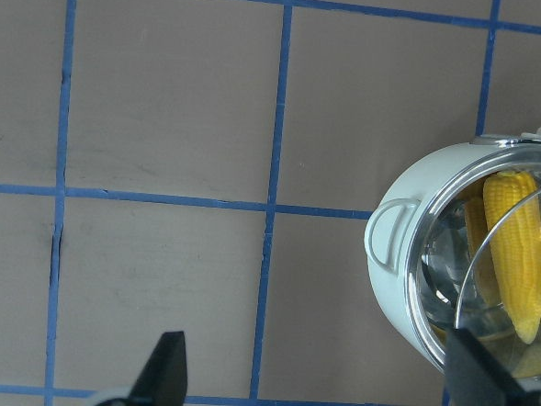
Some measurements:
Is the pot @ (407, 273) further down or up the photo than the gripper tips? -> In the photo, the pot @ (407, 273) appears further up.
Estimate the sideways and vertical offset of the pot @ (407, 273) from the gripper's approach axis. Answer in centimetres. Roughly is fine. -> You'd move 10 cm right and 4 cm down.
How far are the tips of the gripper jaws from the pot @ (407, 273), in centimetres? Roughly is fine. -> That's about 24 cm.
